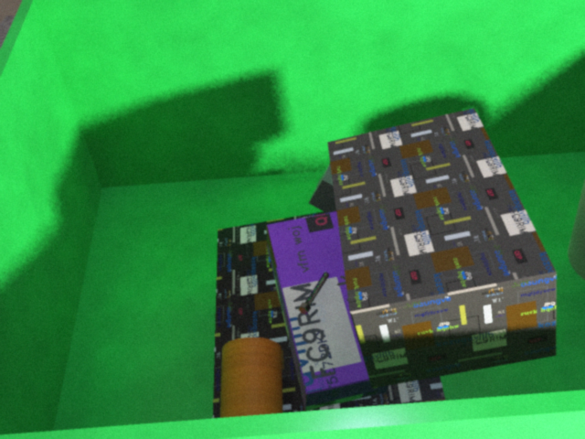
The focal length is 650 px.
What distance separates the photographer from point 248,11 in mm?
557

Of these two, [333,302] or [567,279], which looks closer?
[333,302]

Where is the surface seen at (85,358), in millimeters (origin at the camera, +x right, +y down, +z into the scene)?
(-176, 117, 554)

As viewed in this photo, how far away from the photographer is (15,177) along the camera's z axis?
47.5 cm

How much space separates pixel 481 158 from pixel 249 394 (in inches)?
7.95

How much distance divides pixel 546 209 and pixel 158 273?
382 mm

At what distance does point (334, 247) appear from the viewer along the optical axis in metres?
0.423

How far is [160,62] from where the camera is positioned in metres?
0.589

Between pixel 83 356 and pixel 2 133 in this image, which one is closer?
pixel 2 133

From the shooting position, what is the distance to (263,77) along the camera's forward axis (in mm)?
606

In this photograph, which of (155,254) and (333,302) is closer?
(333,302)

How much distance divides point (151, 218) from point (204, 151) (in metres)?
0.087

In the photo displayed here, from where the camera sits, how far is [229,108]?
630mm

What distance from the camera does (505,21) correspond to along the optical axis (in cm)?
57.9

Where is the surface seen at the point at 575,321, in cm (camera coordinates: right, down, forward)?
(24.1, 8.7, 55.5)

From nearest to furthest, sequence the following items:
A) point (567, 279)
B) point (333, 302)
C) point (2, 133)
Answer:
1. point (333, 302)
2. point (2, 133)
3. point (567, 279)

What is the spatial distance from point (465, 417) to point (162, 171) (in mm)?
480

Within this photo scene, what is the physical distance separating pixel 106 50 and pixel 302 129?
199 millimetres

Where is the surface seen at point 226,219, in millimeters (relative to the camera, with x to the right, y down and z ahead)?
(-67, 0, 656)

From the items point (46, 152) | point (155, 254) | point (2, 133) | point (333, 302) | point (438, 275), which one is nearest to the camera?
point (438, 275)

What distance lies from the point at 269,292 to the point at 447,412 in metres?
0.253

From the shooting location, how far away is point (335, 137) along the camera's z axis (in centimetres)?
66.5

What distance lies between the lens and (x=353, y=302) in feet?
1.073
